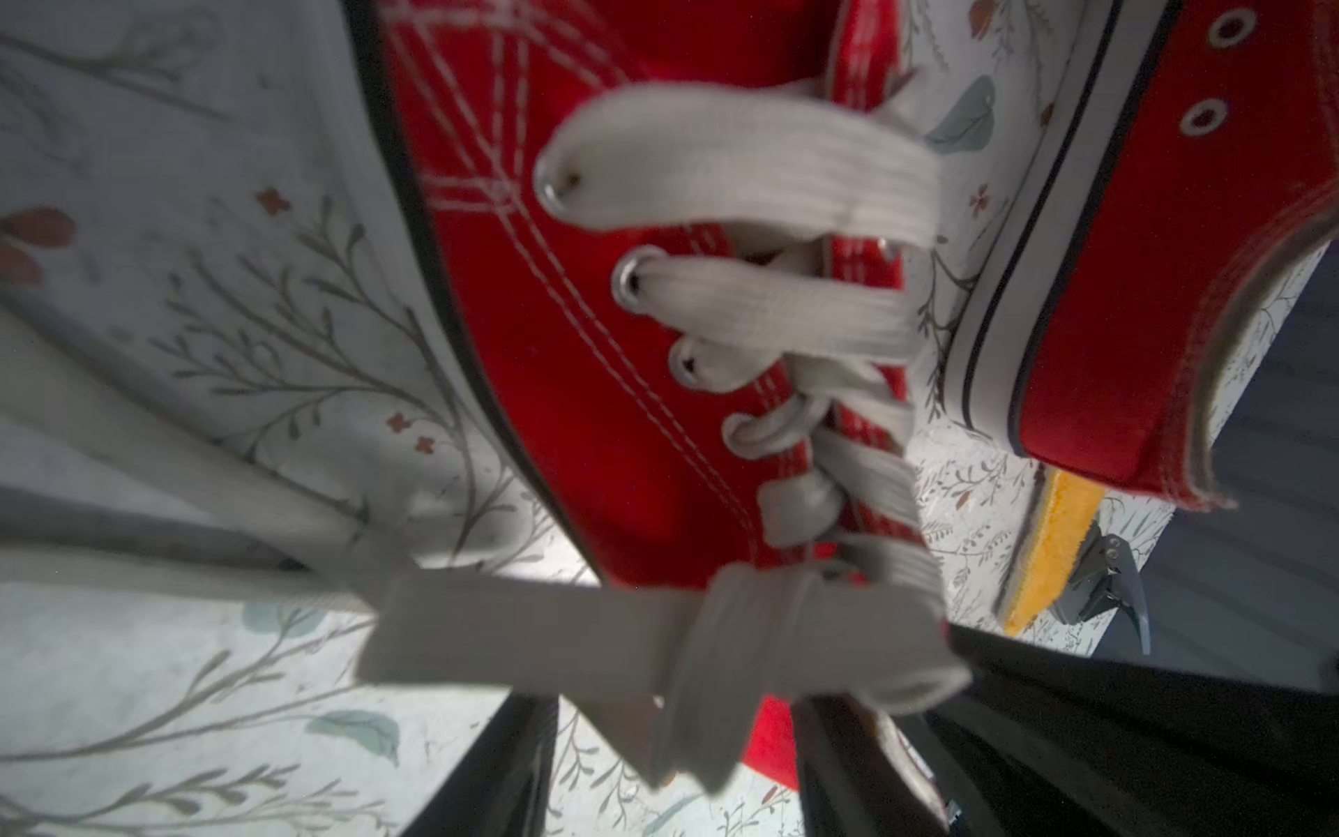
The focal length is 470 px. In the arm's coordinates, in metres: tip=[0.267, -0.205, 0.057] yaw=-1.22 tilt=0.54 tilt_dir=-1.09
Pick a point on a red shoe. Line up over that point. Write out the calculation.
Red shoe: at (1178, 193)
Spot straight below the gripper: (590, 561)
Offset right in the picture ≈ 0.159 m
Offset up in the picture ≈ 0.086 m
Picture right, in the arm's axes = (cos(yaw), sin(yaw)) = (cos(-1.22), sin(-1.22)) = (0.344, -0.939)
Picture up, in the arm's axes = (-sin(yaw), cos(yaw)) = (0.939, 0.344)
Move = offset right × picture right + offset up × picture up = 0.159 × (0.344, -0.939) + 0.086 × (0.939, 0.344) = (0.135, -0.120) m
Target = tip + move = (0.267, -0.205) + (0.135, -0.120) = (0.402, -0.325) m
Length of the move = √(0.135² + (-0.120)²) = 0.181 m
Lined up to begin with (within 0.02 m)? 0.181 ≥ 0.02, so no
